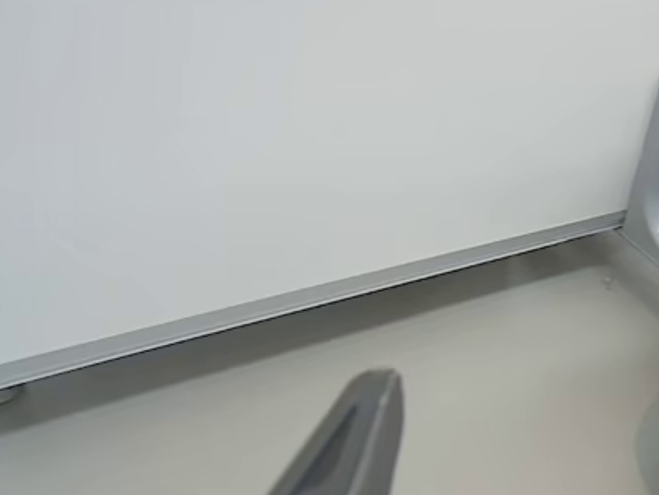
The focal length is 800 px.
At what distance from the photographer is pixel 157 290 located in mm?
583

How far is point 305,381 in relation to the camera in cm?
66.2

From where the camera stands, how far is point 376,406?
0.308 feet

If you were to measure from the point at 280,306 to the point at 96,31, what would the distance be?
239 mm

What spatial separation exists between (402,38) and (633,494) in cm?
37.2

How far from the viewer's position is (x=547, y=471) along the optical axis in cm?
58.4

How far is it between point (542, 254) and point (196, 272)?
38.5 cm

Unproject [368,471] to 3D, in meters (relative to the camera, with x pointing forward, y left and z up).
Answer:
(0.085, -0.004, -0.024)

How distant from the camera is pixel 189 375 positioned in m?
0.668

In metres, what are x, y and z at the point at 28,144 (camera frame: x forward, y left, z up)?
(0.494, 0.158, 0.054)

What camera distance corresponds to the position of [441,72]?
0.577 metres

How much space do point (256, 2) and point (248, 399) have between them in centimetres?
29.8

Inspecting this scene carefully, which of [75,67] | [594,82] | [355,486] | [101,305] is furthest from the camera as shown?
[594,82]

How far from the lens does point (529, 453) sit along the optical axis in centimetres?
59.8

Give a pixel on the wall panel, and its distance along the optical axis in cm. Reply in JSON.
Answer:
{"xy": [69, 39], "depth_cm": 47.3}

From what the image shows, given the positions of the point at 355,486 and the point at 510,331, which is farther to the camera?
the point at 510,331

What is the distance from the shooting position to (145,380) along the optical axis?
2.175 ft

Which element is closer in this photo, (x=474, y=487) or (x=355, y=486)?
(x=355, y=486)
